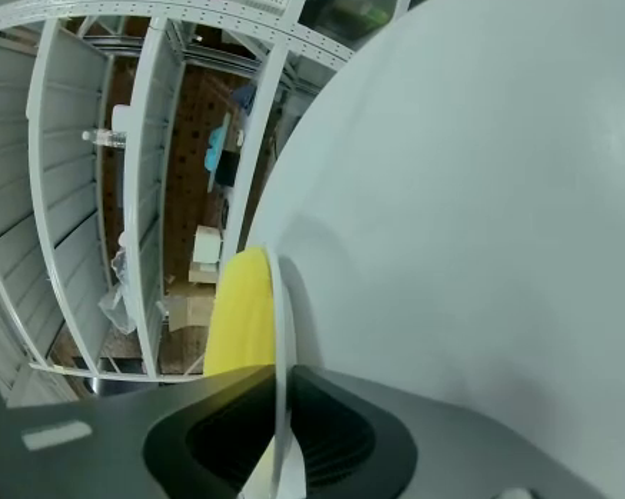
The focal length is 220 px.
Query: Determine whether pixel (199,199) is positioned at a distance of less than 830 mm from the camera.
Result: No.
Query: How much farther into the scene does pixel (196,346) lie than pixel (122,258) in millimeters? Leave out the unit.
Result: 1172
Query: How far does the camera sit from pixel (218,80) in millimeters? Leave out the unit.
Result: 985
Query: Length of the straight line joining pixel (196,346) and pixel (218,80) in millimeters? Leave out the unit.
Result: 2280
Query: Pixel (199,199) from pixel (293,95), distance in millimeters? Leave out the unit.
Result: 871
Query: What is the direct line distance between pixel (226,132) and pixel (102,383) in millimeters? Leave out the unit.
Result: 2255
